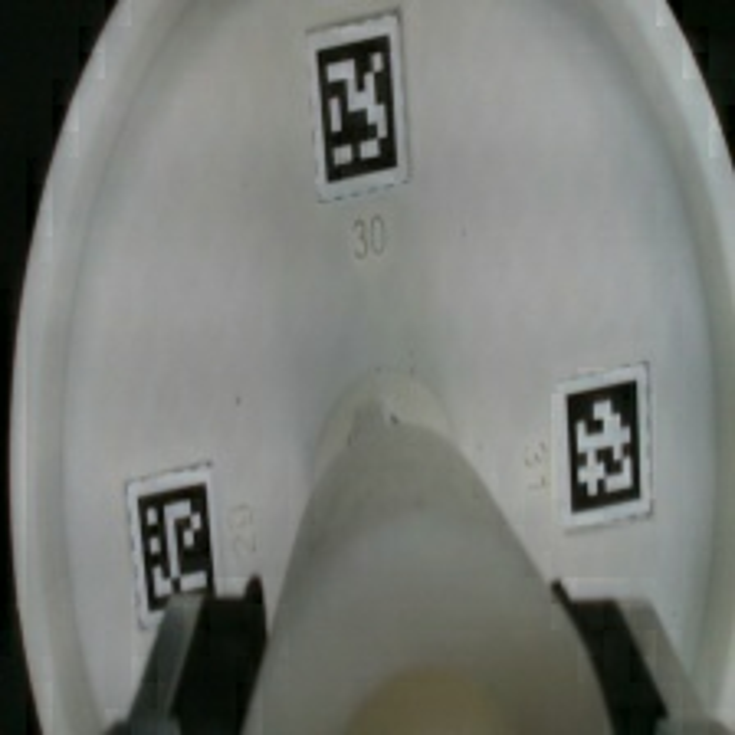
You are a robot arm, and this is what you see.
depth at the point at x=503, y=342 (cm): 14.7
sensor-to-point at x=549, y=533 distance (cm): 15.1
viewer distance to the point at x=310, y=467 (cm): 15.1
